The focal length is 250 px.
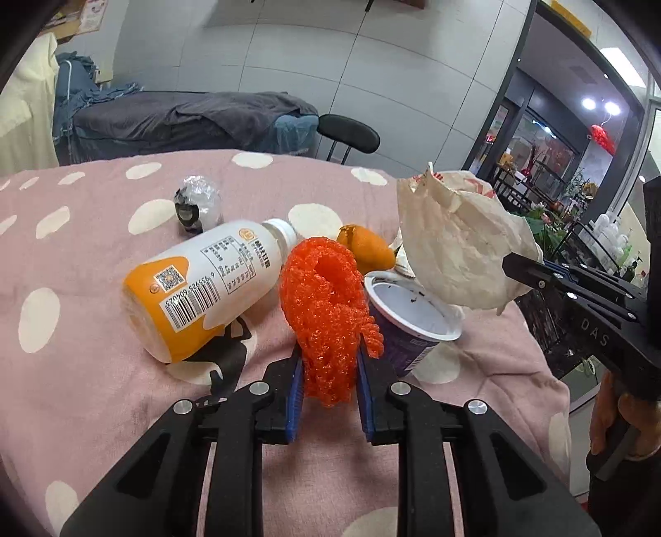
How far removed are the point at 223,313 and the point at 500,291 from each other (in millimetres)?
196

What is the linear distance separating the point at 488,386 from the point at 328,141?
4.057 feet

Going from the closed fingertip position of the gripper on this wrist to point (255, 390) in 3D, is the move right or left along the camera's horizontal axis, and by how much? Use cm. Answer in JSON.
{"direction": "left", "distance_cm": 2.6}

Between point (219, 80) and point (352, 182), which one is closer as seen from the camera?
point (352, 182)

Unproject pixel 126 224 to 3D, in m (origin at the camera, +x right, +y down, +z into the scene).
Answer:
(-0.245, -0.063, 0.224)

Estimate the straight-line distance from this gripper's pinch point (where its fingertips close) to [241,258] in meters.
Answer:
0.07

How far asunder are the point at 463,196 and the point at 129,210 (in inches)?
14.48

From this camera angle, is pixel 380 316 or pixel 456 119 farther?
pixel 456 119

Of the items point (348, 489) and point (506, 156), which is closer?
point (348, 489)

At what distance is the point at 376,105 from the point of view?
103.4 cm

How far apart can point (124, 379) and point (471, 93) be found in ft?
4.74

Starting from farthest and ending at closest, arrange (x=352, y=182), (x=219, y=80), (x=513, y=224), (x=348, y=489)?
(x=219, y=80) > (x=352, y=182) > (x=513, y=224) > (x=348, y=489)

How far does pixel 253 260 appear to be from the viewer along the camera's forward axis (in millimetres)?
154

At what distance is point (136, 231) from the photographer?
0.721 ft

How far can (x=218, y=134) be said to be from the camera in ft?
2.07

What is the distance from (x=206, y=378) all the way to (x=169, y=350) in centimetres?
3.5

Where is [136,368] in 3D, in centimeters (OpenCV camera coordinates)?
(-13.3, 6.2, 12.7)

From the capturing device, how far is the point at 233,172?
0.33 meters

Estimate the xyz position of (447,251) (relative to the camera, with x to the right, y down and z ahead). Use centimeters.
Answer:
(8.9, -2.0, 18.2)

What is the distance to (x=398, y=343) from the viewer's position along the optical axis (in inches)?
7.42

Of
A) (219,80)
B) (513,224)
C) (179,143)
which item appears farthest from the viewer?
(219,80)

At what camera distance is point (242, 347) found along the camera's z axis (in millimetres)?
157

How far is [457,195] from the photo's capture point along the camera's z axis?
0.16 meters

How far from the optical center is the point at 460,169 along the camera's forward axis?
1.10 meters

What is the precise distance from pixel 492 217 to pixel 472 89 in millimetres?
1226

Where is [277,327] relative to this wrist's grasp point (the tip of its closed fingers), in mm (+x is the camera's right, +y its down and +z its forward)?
(-40, 2, 53)

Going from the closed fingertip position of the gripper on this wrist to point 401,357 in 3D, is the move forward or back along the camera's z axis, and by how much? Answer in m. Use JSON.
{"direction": "forward", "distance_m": 0.064}
